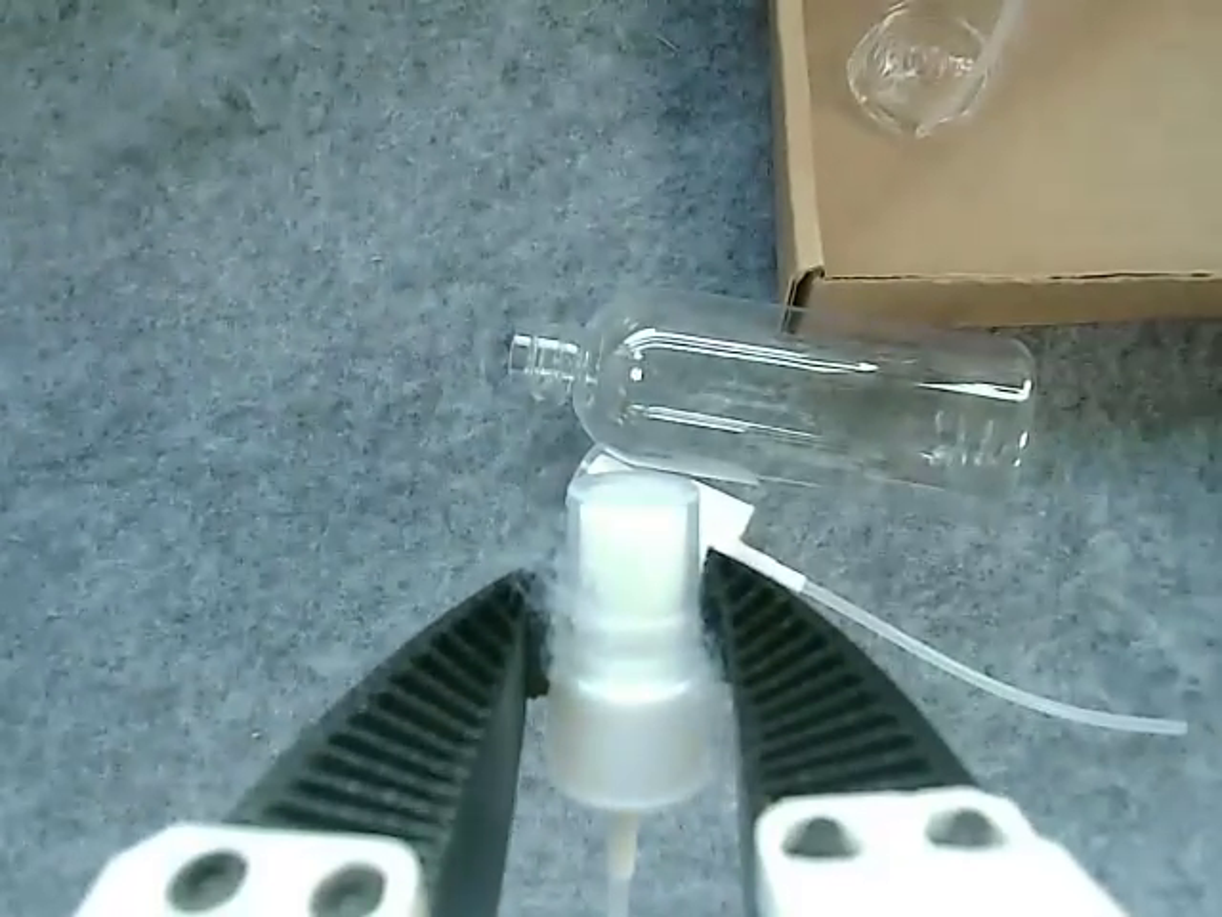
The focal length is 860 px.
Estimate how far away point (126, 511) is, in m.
0.227
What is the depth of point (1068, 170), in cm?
21.6
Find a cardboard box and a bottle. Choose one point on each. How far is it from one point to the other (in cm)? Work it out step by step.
Cardboard box: at (1066, 205), depth ≈ 21.4 cm
Bottle: at (684, 383), depth ≈ 21.8 cm
Difference across the image ≈ 10.4 cm
Depth difference = 21.8 − 21.4 = 0.4 cm
Distance = √(difference across the image² + depth difference²) = √(10.4² + 0.4²) = 10.4 cm
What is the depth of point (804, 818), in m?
0.078
